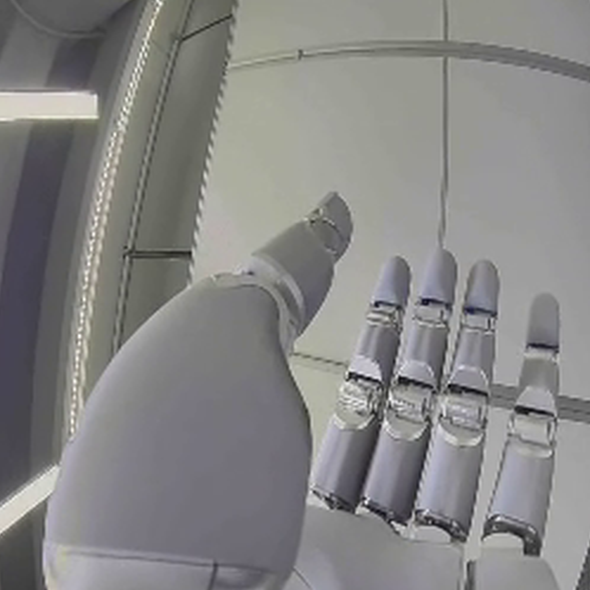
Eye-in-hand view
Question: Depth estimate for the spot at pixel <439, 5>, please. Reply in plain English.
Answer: The distance from the camera to the spot at pixel <439, 5> comes out to 30.3 inches.

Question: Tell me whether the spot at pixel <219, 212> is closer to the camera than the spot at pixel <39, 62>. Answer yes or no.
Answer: yes

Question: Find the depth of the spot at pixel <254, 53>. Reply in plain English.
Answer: The depth of the spot at pixel <254, 53> is 41.1 inches.

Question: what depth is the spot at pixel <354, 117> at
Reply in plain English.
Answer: The spot at pixel <354, 117> is at a depth of 34.6 inches.

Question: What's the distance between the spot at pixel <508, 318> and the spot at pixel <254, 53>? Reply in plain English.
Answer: As the crow flies, the spot at pixel <508, 318> to the spot at pixel <254, 53> is 41.3 inches.

